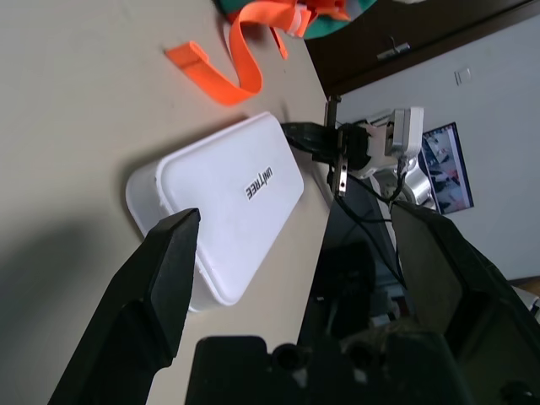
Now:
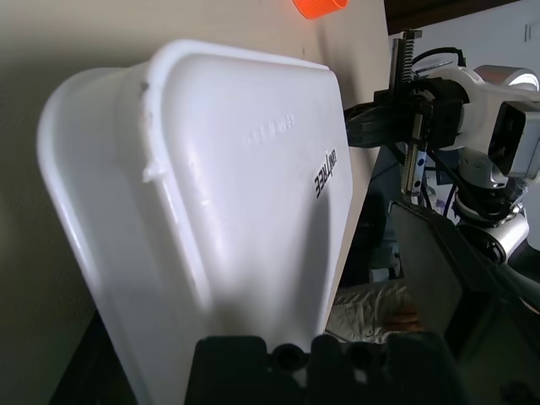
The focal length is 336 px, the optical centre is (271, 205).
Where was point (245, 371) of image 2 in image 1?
on the gripper
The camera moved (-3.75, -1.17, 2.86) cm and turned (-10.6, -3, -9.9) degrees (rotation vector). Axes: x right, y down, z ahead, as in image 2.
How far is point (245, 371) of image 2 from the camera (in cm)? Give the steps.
In image 1: it moves with the camera, so can't triangulate
Estimated depth: about 5.8 cm
